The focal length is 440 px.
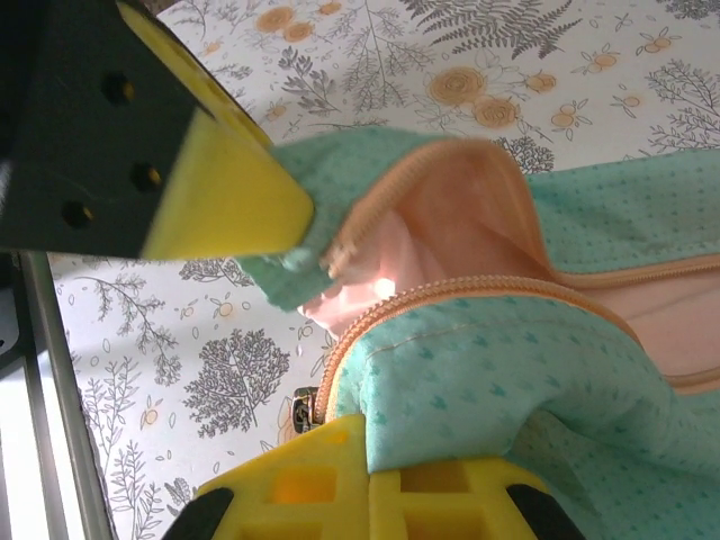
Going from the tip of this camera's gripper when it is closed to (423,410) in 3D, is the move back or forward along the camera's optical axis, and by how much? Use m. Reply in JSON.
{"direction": "back", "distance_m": 0.025}

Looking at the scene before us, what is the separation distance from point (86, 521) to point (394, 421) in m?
0.240

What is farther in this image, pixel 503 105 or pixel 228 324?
pixel 503 105

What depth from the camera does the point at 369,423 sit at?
0.071 metres

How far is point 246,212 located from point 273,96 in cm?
29.4

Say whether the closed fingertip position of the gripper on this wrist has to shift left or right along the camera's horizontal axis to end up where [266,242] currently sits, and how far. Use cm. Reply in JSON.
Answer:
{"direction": "left", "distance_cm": 2.5}

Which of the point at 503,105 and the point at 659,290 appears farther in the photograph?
the point at 503,105

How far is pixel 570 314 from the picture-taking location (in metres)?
0.082

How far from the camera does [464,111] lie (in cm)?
30.1

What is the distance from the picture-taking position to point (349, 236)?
11.4 cm

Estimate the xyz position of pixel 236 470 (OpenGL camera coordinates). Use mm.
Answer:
(-20, -32, -69)

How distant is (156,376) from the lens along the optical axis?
0.257 metres

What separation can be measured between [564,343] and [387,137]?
72 mm

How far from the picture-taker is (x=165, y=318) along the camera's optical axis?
10.86 inches

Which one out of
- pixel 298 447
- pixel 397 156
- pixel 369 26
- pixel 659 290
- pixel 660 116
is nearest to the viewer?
pixel 298 447

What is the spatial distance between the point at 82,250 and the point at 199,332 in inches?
7.11

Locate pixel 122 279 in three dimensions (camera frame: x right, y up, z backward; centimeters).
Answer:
(-16.7, -0.7, -30.2)

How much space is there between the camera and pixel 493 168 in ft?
0.440

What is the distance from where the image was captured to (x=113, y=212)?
9.1 centimetres

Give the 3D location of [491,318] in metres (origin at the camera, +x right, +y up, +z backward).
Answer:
(0.023, -0.009, -0.079)

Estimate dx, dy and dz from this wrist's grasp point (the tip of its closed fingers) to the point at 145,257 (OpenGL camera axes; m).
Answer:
(-0.048, 0.038, -0.001)

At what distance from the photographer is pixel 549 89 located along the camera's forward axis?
292 mm

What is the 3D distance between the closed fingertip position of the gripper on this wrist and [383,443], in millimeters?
27

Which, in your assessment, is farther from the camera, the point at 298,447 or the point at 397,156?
the point at 397,156

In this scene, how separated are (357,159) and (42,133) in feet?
0.227

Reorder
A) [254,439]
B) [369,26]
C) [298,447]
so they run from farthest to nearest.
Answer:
1. [369,26]
2. [254,439]
3. [298,447]

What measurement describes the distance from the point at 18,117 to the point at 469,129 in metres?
0.256
